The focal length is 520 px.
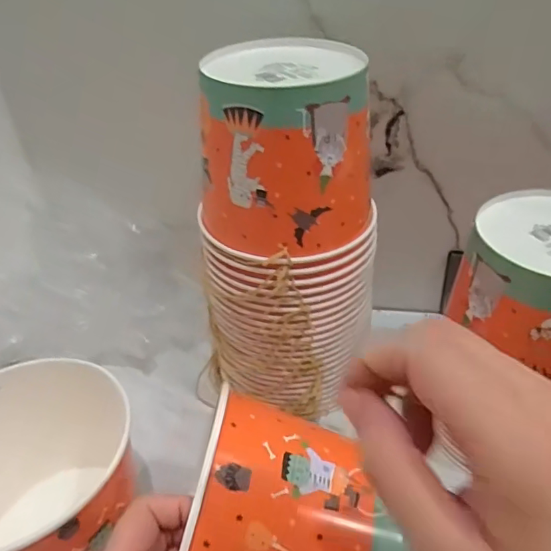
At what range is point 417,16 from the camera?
0.474 metres

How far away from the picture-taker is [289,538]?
29.3cm

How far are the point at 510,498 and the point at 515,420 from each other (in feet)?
0.076

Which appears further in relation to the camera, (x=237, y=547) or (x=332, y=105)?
(x=332, y=105)

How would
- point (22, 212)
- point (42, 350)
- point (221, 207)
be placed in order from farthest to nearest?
1. point (22, 212)
2. point (42, 350)
3. point (221, 207)

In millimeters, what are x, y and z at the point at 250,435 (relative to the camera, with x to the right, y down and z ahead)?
(-15, 98, 319)

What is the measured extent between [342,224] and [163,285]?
1.021 feet

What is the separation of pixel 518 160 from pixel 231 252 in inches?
11.84

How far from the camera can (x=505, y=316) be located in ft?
1.257

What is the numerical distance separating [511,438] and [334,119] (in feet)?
0.895

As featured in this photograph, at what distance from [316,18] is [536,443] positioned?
0.440m

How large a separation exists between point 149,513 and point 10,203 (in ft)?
1.494

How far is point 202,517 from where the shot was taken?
28.2cm

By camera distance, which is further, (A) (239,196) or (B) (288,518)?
(A) (239,196)

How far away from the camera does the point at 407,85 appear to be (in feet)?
1.661

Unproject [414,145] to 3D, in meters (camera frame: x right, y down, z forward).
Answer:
(0.144, -0.135, 0.538)

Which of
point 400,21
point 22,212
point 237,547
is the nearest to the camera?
point 237,547

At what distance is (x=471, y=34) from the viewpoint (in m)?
0.471

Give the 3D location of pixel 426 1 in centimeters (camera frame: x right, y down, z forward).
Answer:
(13.6, -24.6, 46.8)

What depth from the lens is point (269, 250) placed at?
1.359 ft

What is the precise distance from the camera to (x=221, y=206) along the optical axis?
420 mm

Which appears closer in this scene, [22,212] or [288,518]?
[288,518]

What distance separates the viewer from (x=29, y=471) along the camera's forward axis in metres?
0.479
